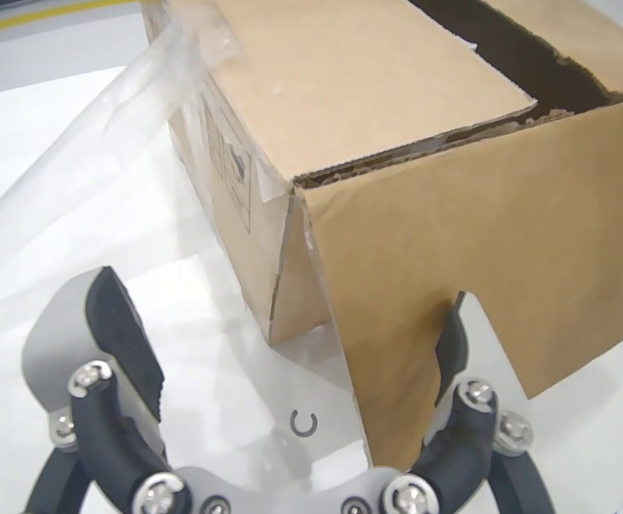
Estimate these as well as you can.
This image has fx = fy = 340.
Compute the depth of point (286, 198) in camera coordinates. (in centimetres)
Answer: 11.4cm
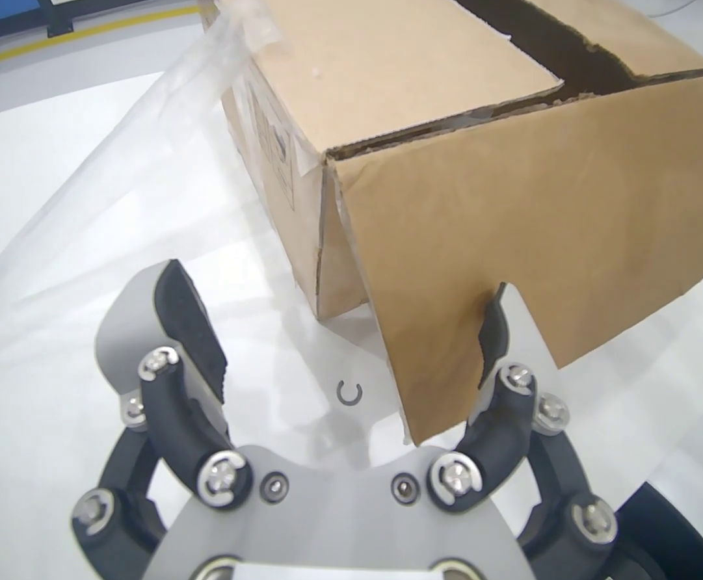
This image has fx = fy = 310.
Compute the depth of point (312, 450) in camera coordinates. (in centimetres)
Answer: 20.9cm
